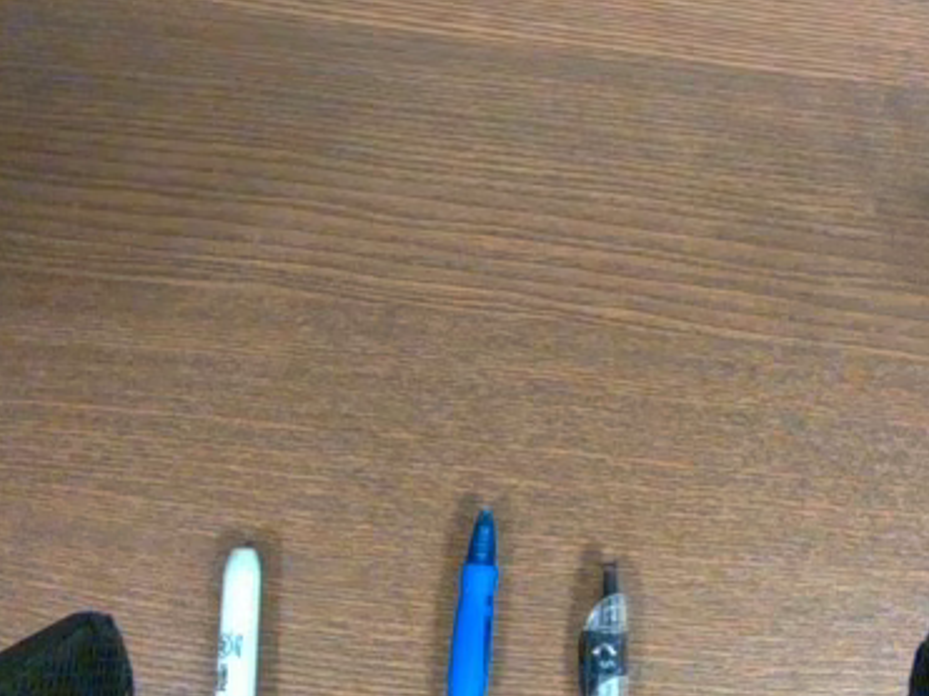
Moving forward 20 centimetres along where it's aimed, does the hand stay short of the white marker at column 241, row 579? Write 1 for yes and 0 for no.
0
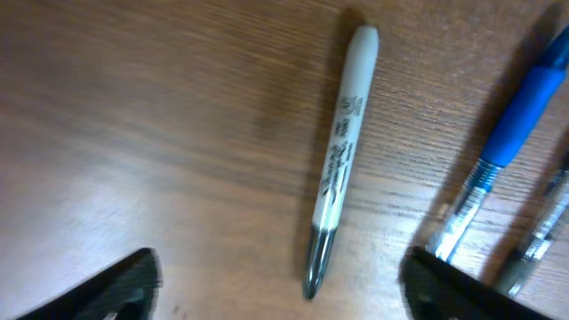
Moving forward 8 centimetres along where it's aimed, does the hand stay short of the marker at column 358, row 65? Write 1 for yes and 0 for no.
0
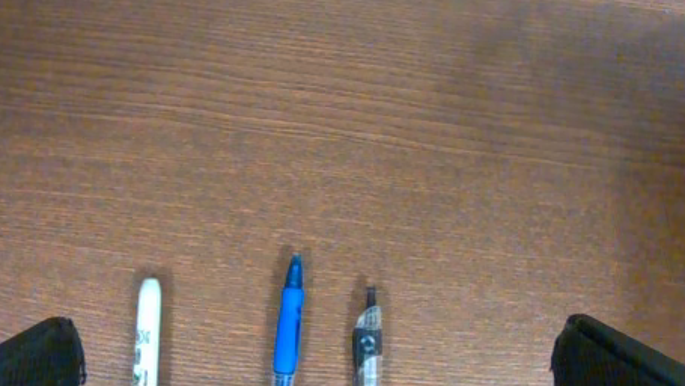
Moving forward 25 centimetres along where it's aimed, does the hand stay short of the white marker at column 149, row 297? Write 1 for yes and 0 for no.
0
